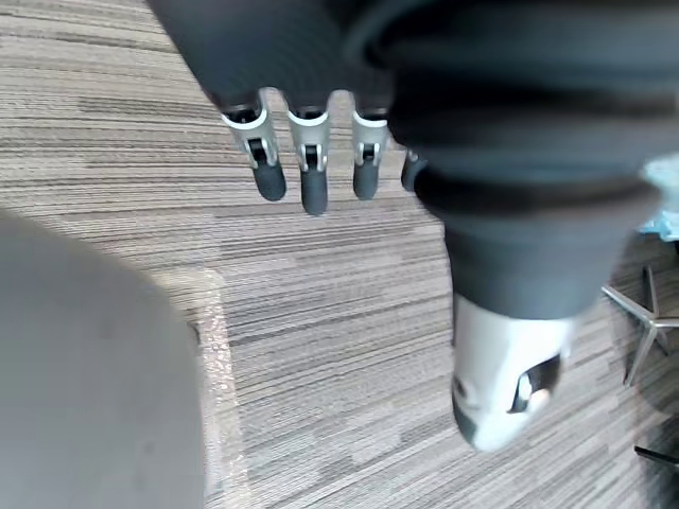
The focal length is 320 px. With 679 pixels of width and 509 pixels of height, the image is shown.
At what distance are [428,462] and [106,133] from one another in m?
0.819

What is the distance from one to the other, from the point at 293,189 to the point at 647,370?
135.4 centimetres

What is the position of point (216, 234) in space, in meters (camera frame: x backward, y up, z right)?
(-0.536, 0.051, -0.220)

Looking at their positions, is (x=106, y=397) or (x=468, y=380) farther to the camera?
(x=106, y=397)

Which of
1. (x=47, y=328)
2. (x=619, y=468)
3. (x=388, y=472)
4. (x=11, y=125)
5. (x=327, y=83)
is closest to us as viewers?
(x=327, y=83)

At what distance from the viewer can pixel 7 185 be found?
1.388 ft

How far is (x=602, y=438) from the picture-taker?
929mm

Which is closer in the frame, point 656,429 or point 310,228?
point 310,228

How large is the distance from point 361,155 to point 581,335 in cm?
110.6

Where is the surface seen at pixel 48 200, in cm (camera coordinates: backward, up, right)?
(-44.1, 8.9, -41.5)

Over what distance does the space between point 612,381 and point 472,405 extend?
1255 mm

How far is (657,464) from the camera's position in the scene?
104.3cm

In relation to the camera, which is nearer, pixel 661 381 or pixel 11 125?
pixel 11 125

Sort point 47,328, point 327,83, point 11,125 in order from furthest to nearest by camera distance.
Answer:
point 11,125
point 47,328
point 327,83

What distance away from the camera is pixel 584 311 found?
0.217 ft

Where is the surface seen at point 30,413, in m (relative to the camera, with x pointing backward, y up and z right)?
(-0.120, -0.056, -0.121)

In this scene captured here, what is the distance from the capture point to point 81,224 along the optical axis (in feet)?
1.492

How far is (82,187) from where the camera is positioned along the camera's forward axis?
1.515 ft

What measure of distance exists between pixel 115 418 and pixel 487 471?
0.809 meters

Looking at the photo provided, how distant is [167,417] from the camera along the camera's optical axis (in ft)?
0.581

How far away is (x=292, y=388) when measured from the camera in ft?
1.820

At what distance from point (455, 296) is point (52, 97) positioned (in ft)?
2.125

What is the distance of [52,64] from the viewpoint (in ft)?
1.525
